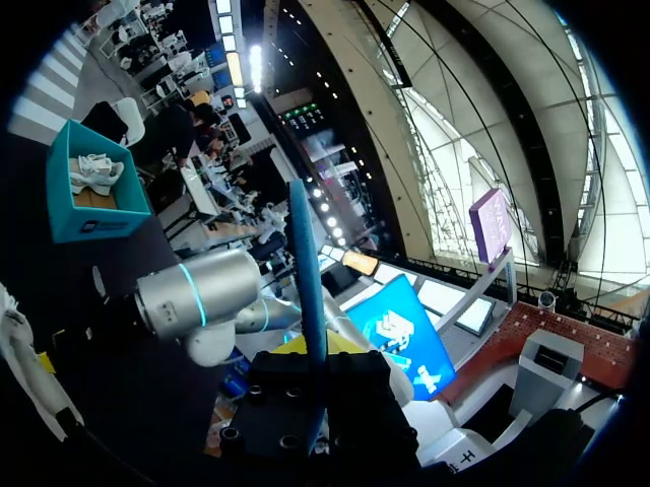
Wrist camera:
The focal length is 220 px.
Give me the depth of the spot at pixel (404,300). In m, please.
1.36
Judging by depth only, is the spot at pixel (458,162) nearer to the viewer than the spot at pixel (332,197)?
yes
Is the spot at pixel (367,152) nearer than 2.8 m to the camera or not?
no
What's the camera depth reading for the spot at pixel (185,88), in m?
3.05
How far off is the spot at pixel (492,340) from the spot at pixel (458,162), in m?
4.17
